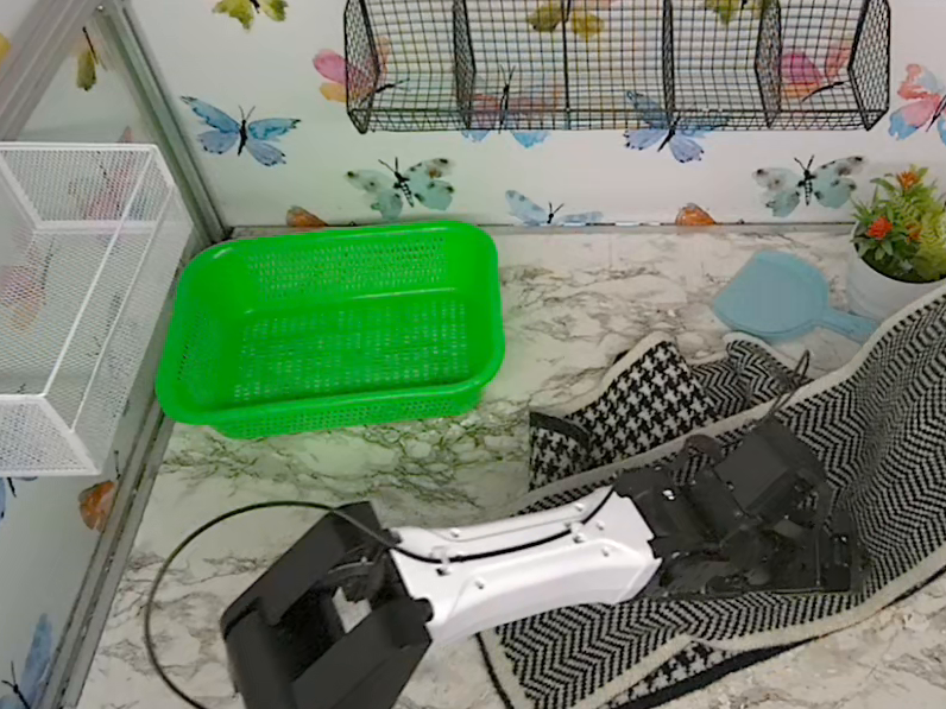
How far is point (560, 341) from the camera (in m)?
1.120
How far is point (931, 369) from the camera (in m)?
0.823
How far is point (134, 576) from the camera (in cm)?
92.4
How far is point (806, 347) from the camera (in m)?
1.110
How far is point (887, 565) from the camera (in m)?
0.837
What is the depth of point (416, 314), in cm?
114.0
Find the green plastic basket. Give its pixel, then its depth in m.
(278, 331), 1.123 m
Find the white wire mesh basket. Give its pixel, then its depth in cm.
(48, 276), 92.2 cm
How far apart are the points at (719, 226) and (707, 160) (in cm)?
11.0
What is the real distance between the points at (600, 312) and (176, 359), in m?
0.499
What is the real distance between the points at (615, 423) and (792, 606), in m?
0.271
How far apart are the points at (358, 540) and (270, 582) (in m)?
0.062
